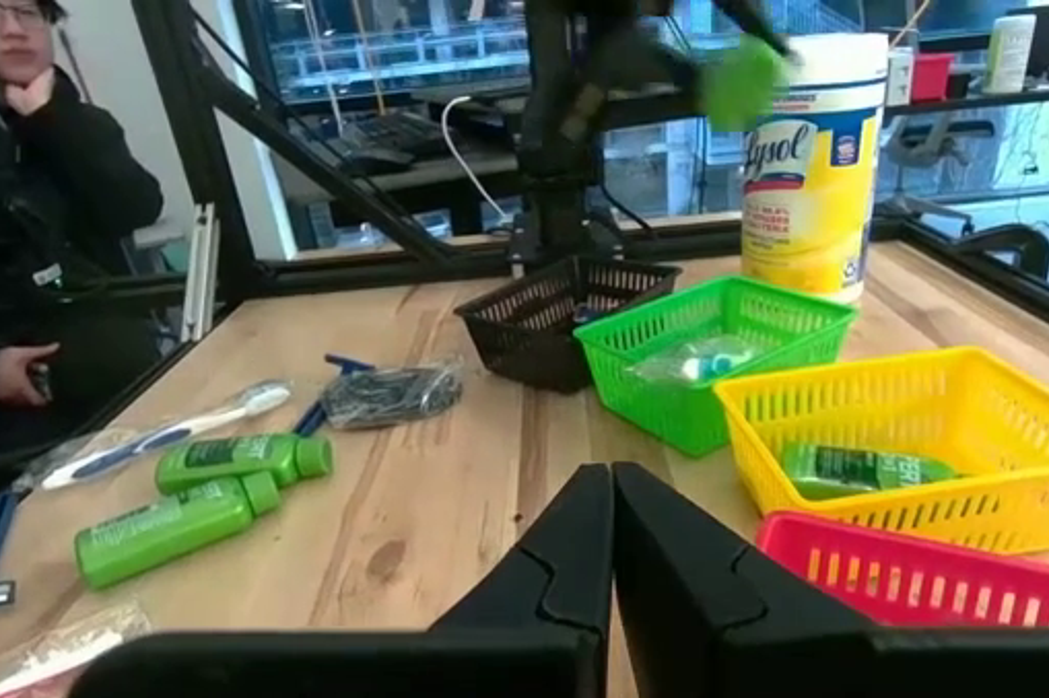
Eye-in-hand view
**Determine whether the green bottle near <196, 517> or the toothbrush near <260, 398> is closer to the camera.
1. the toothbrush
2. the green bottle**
2

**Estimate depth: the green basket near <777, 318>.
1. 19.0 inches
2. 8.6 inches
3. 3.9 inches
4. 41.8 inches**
1

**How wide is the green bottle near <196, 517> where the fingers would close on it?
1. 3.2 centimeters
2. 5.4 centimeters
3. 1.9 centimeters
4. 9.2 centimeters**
1

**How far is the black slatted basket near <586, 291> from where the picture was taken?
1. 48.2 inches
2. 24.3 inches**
2

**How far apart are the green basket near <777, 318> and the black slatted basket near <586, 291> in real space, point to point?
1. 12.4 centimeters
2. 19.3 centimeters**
2

